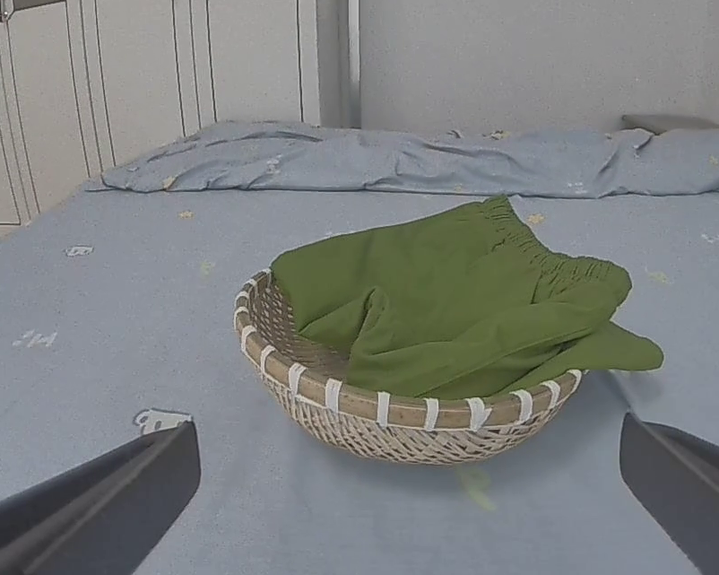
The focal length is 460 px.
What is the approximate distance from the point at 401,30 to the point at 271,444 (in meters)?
1.719

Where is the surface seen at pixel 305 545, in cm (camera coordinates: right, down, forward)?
(-3.6, 16.4, 28.3)

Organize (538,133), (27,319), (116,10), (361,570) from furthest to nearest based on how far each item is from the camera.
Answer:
(116,10) > (538,133) > (27,319) > (361,570)

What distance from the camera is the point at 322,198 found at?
0.868 m

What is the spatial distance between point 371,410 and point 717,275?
54.9 centimetres

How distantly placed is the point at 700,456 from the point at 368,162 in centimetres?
88.4

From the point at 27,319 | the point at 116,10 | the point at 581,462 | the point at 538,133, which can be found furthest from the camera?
the point at 116,10

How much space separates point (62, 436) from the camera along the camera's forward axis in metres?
0.359

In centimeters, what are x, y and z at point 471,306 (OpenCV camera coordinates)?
(9.4, 1.7, 39.2)

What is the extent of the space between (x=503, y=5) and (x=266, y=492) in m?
1.851

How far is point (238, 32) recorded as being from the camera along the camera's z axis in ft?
4.089

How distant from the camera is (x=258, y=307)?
0.382 metres

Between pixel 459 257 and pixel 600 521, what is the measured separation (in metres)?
0.252

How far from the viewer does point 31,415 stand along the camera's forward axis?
0.376 m

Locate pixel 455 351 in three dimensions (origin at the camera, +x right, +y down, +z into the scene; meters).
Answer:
(0.064, 0.043, 0.309)

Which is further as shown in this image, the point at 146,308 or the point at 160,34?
the point at 160,34

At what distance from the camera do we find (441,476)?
0.324m

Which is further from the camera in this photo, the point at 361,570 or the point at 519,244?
the point at 519,244

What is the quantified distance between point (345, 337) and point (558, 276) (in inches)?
7.28

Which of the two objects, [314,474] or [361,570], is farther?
[314,474]

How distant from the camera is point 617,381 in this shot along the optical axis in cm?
38.3

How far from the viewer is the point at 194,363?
44.9 centimetres

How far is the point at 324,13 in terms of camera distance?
4.361 ft
